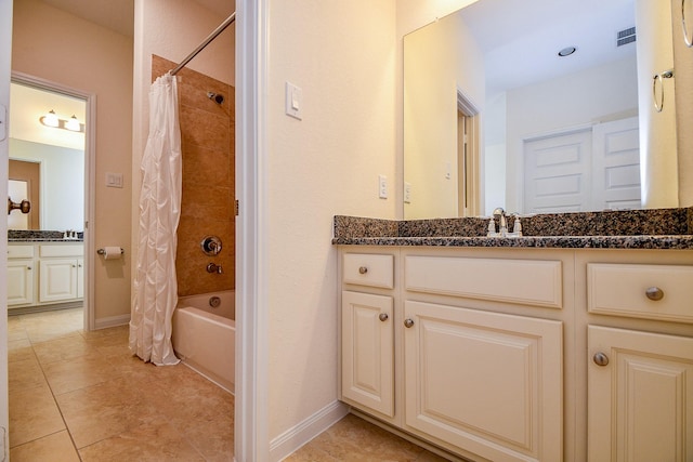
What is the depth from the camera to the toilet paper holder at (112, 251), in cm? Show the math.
Edge pixels: (96, 253), (124, 251)
Physical size across the view ≈ 24.5 cm
Apparent size = sqrt((124 - 96)^2 + (253 - 251)^2) = 28 px
Focal length ≈ 310 px
Depth = focal length * physical size / apparent size = 310 * 24.5 / 28 = 271.2 cm
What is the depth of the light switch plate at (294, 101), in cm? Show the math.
Edge pixels: (293, 84), (293, 118)
Physical size across the view ≈ 12.9 cm
Apparent size = 118 - 84 = 34 px
Depth = focal length * physical size / apparent size = 310 * 12.9 / 34 = 117.6 cm
